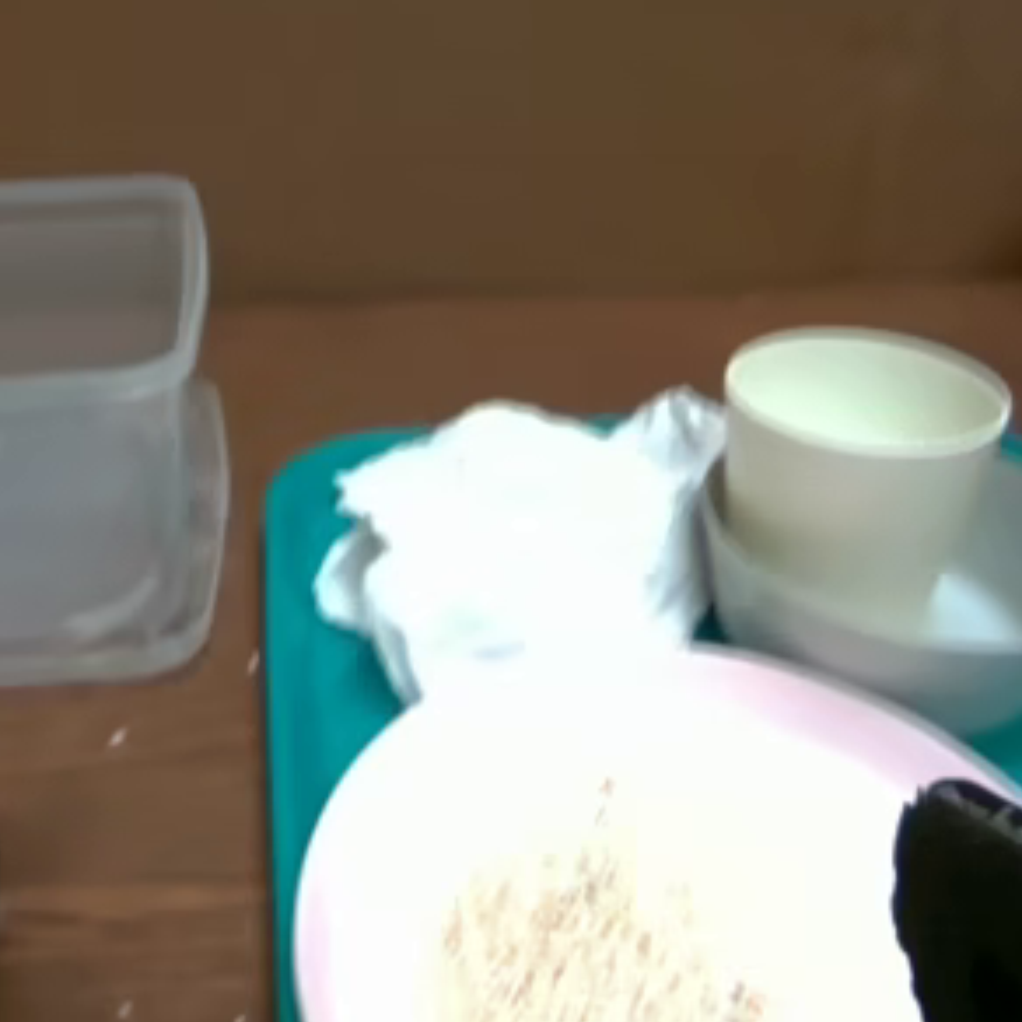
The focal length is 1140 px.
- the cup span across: 6.8 centimetres
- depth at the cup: 31.6 centimetres
